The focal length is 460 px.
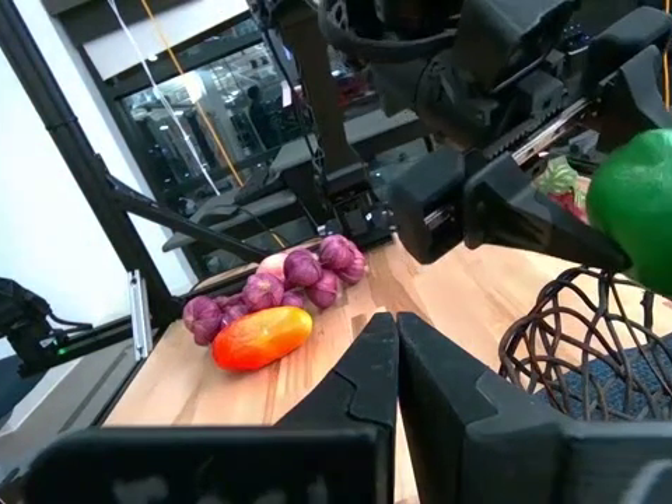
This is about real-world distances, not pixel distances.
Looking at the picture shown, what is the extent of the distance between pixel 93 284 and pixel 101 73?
1652 mm

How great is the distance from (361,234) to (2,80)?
3.131m

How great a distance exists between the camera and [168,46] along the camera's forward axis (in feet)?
11.439

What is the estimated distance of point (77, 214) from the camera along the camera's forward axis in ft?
10.143

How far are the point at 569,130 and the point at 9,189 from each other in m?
3.358

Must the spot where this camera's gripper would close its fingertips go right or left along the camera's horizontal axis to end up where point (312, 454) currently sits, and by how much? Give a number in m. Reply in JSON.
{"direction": "left", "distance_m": 0.018}

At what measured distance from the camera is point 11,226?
2.843 metres

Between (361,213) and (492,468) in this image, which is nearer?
(492,468)

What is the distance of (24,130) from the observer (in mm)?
2900

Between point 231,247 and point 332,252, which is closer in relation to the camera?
point 332,252

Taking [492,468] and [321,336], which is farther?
[321,336]

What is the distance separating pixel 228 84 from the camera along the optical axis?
11.702 ft

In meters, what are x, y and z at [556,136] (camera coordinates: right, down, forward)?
(0.121, -0.063, 0.240)

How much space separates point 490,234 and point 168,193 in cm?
385.1

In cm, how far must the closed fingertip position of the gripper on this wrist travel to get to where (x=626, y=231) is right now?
16.1

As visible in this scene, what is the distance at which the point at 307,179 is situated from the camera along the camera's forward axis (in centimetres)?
111.8

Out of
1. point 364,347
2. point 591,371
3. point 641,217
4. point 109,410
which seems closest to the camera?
point 364,347

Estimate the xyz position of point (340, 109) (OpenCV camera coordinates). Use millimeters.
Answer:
(8, -202, 644)

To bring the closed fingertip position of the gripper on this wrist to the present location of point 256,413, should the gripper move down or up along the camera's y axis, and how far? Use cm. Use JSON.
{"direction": "down", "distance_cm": 13.8}

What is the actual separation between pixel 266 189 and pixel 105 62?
119.68 inches

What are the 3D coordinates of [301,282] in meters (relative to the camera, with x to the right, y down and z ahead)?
(-0.043, 0.038, 0.582)

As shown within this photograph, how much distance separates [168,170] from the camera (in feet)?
12.287

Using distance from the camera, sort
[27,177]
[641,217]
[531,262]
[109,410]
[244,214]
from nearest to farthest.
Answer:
[641,217]
[531,262]
[109,410]
[244,214]
[27,177]

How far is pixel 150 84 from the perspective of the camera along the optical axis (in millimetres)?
3567

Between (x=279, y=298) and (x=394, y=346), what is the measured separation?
0.486 metres

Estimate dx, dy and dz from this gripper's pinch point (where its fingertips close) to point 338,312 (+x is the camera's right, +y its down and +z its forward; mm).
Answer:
(-13, 60, 471)

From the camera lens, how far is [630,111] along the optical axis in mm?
260
